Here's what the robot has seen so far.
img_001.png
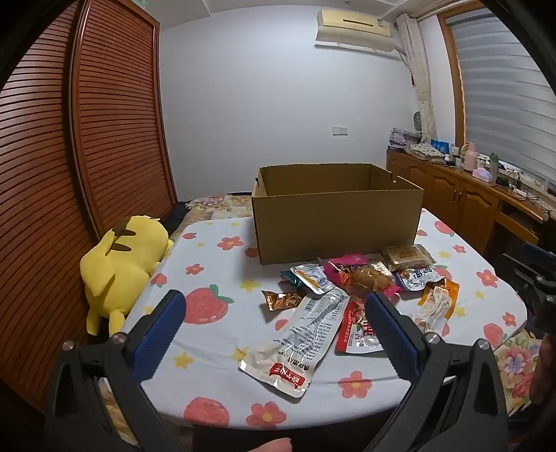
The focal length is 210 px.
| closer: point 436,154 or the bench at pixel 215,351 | bench at pixel 215,351 |
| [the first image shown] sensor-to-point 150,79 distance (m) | 0.86 |
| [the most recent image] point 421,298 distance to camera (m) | 0.25 |
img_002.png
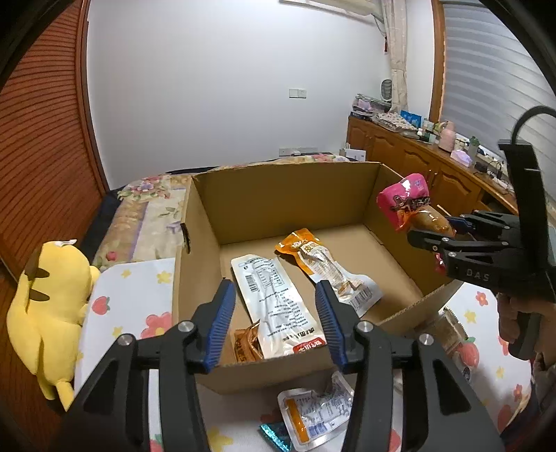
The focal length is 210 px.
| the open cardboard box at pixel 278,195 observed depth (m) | 0.31 |
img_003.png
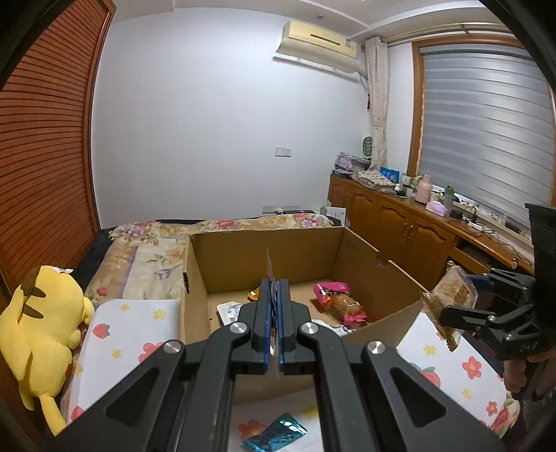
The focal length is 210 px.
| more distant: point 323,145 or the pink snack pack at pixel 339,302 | point 323,145 |
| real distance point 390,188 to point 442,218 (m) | 0.62 |
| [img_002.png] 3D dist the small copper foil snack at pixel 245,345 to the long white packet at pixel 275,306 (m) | 0.06 |
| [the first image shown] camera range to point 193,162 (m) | 2.10 |
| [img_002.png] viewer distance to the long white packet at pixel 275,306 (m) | 0.23 |
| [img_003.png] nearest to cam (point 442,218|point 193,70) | point 442,218 |
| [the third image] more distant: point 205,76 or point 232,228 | point 205,76 |
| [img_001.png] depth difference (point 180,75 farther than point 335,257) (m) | 1.26 |
